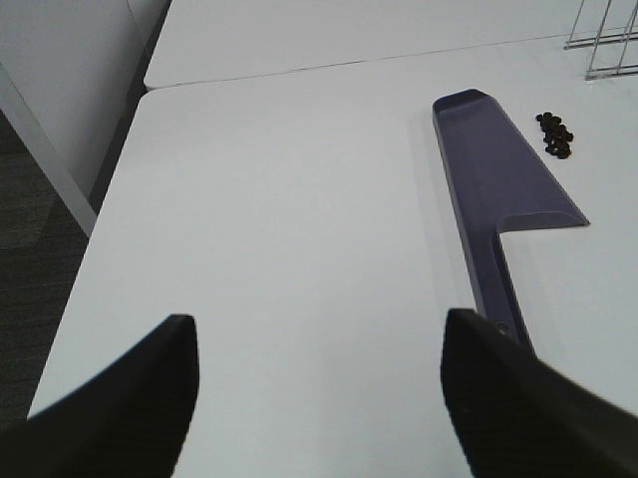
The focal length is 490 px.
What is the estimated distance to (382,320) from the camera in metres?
0.411

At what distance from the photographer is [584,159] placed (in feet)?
1.703

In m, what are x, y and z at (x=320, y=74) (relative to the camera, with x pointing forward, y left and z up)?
(0.683, -0.005, 0.199)

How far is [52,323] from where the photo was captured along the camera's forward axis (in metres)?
1.233

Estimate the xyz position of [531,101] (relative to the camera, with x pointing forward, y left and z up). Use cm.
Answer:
(59.4, -25.7, 13.9)

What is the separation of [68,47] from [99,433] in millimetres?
657

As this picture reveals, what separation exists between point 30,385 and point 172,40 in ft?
2.793

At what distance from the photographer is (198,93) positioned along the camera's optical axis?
0.685m

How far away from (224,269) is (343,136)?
0.222 m

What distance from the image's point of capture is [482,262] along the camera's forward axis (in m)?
0.440

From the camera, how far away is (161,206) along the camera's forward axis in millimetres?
540

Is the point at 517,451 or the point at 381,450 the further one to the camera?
the point at 381,450

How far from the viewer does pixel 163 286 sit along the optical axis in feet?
1.528

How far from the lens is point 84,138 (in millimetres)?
625

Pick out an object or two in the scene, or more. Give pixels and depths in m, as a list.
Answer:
- beans (555, 134): 0.547 m

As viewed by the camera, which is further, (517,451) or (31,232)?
(31,232)

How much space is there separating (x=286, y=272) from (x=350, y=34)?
0.443m
